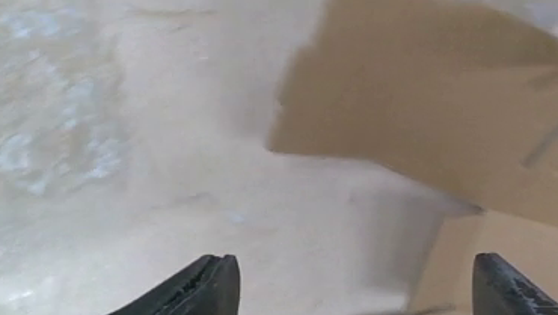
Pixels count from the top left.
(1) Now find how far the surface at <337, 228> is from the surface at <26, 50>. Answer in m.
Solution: 0.146m
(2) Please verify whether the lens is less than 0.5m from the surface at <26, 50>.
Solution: Yes
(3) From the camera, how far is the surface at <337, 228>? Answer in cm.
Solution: 29.0cm
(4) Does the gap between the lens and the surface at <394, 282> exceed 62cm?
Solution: No
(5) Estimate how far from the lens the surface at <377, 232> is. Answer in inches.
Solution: 11.5in
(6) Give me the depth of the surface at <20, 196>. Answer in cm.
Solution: 27.1cm
